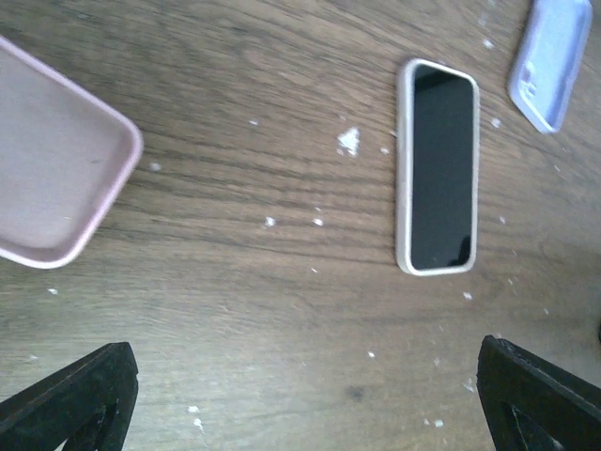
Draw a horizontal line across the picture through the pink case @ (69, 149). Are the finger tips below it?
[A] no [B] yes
B
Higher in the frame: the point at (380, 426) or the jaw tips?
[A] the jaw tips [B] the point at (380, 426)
A
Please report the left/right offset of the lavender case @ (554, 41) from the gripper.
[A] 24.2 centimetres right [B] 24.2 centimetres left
A
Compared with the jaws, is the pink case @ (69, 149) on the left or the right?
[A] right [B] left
B
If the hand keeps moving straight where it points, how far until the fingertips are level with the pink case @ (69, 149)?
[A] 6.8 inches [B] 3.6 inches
B
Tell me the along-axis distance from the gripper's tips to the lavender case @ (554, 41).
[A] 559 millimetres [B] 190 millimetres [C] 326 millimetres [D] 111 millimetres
C
